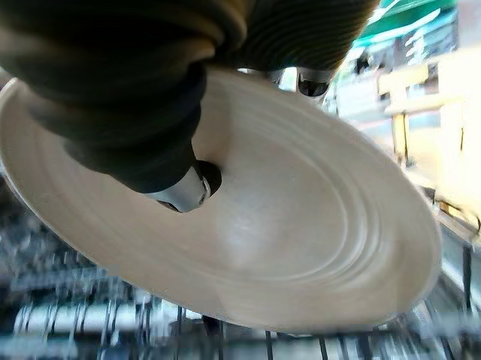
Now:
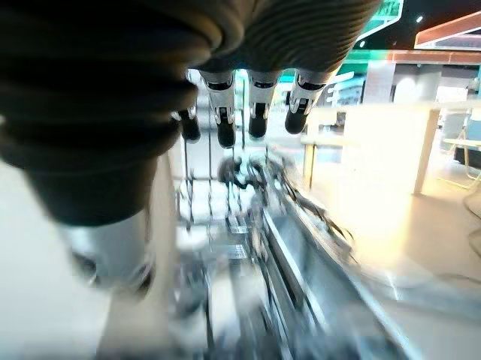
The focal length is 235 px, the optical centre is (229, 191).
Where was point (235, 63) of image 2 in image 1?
on the gripper
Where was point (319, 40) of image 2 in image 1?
on the gripper
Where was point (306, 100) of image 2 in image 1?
moved
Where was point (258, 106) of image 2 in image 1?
moved
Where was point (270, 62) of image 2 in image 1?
on the gripper
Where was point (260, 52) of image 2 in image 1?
on the gripper
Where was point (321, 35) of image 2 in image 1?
on the gripper
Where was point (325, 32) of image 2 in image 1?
on the gripper
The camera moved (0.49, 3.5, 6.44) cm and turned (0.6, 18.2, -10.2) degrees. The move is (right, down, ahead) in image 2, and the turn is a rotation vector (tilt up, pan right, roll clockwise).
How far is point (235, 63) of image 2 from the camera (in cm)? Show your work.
Same point in image 1: it moves with the camera, so can't triangulate
Estimated depth ≈ 7.8 cm
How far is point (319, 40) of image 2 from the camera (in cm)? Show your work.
Same point in image 1: it moves with the camera, so can't triangulate
Estimated depth ≈ 7.1 cm
